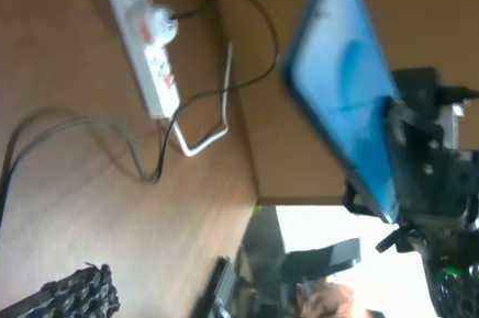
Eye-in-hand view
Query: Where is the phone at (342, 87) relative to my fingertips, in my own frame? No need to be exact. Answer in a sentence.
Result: It's 0.03 metres right, 0.03 metres up and 0.09 metres forward.
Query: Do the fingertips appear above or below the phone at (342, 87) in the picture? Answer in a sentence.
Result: The fingertips appear below the phone at (342, 87) in the picture.
